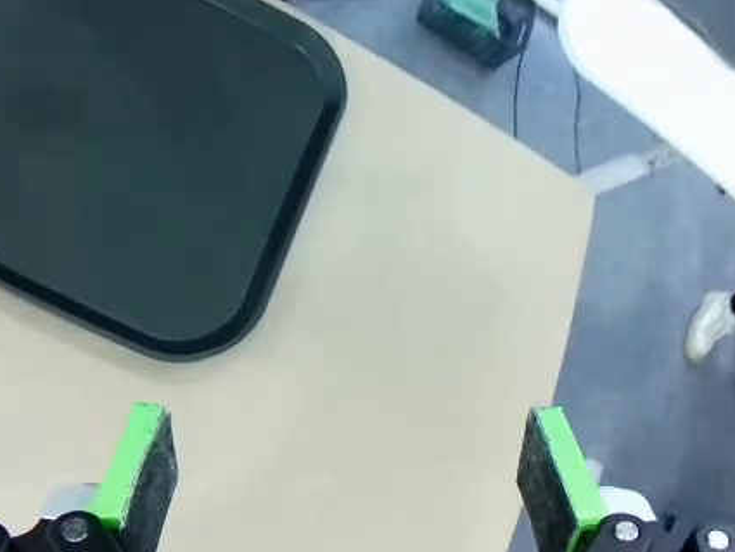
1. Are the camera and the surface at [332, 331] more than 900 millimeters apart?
no
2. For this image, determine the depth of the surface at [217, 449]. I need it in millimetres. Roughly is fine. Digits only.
378
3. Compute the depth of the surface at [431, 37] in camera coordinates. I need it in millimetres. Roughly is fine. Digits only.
1586
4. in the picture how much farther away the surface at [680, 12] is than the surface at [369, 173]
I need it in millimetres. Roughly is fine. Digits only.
229
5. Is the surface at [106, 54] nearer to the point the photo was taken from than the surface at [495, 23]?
yes
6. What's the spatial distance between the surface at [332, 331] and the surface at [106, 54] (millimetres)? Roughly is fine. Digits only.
249
